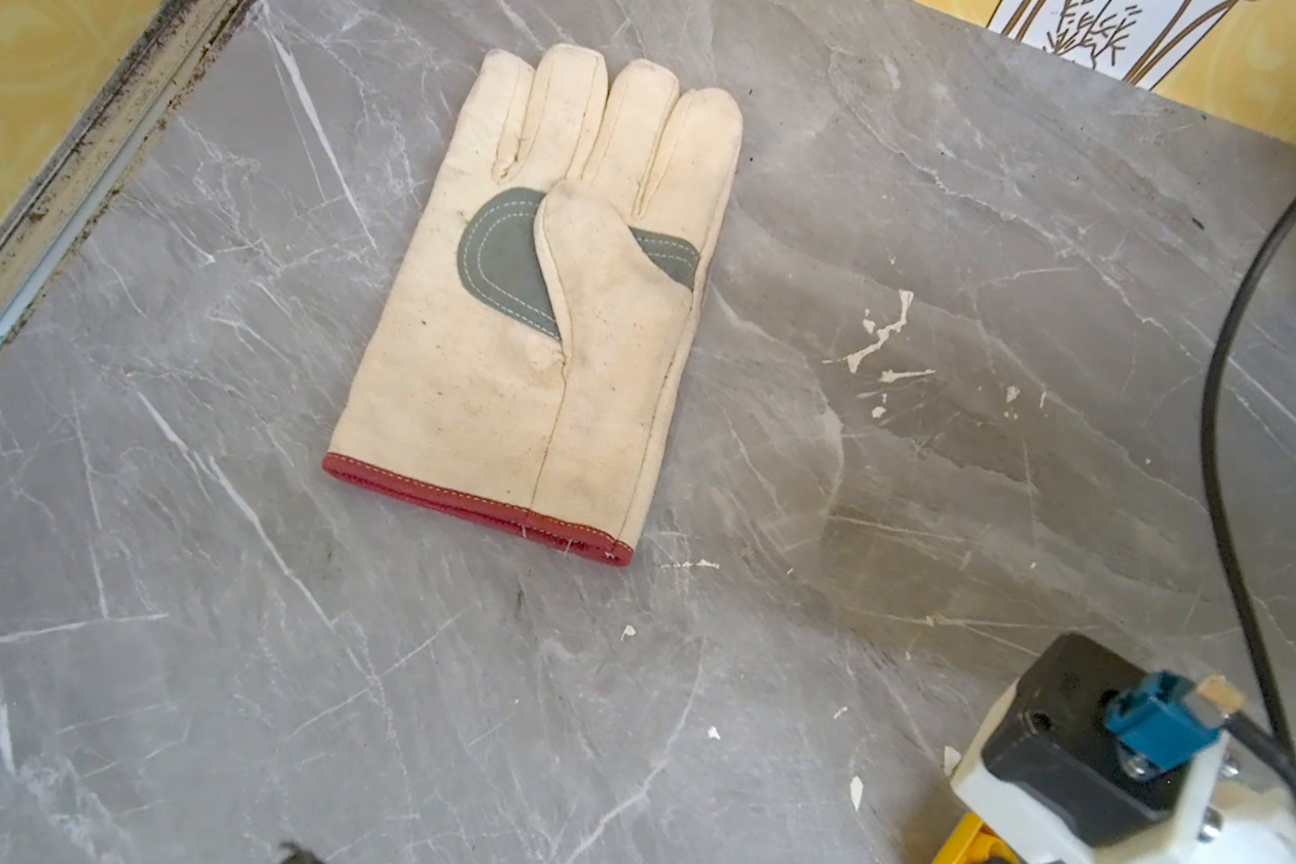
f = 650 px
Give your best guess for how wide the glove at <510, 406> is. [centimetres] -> 13.2 cm
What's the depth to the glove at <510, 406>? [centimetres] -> 27.4 cm
